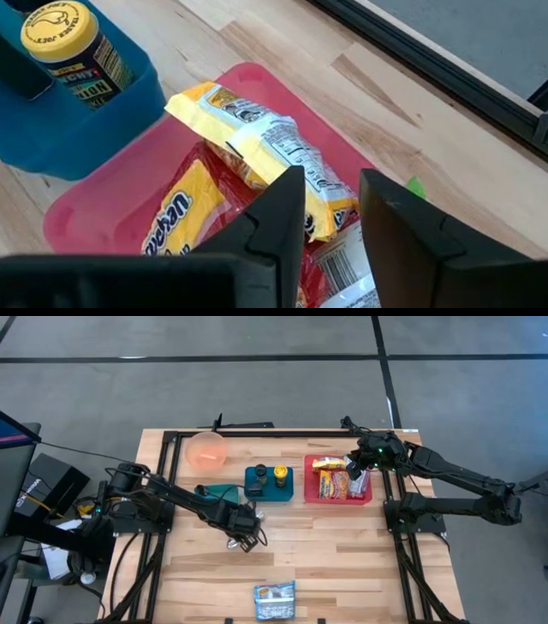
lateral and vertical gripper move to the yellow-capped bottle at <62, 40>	17 centimetres left / 2 centimetres up
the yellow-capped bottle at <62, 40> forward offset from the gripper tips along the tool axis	16 centimetres
